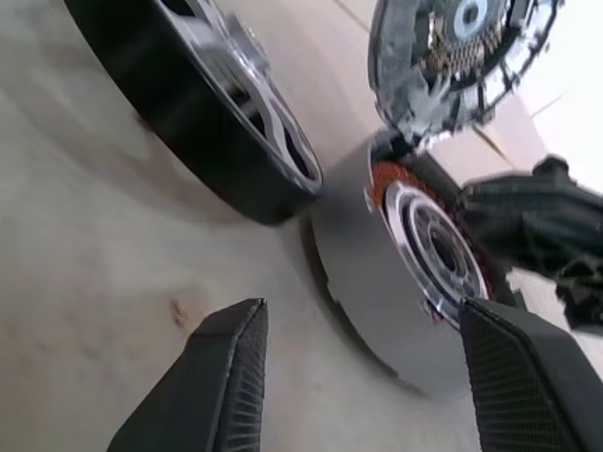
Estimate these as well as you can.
The photo places pixel [101, 123] at a depth of five inches.
Pixel [260, 17] has a depth from the camera of nine inches.
Pixel [319, 175] sits six inches from the camera.
Between pixel [146, 198] and pixel [10, 424], the greater distance from the camera belongs to pixel [146, 198].
Pixel [122, 389] lies at roughly four inches from the camera.
distance from pixel [146, 198] to pixel [319, 175] is roughly two inches
The estimated depth of pixel [91, 37] from the camera is four inches.
